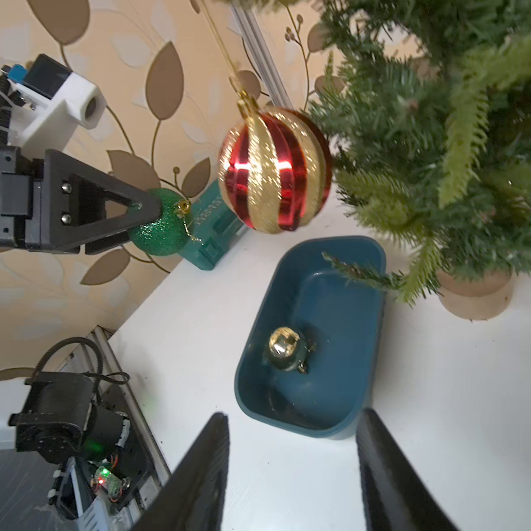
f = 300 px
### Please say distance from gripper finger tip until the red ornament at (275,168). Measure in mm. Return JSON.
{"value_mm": 127}

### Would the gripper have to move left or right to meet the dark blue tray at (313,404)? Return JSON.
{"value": "right"}

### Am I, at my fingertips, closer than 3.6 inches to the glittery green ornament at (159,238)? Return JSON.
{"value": false}

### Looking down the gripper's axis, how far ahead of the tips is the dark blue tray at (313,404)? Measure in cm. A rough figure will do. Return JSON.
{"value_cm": 20}

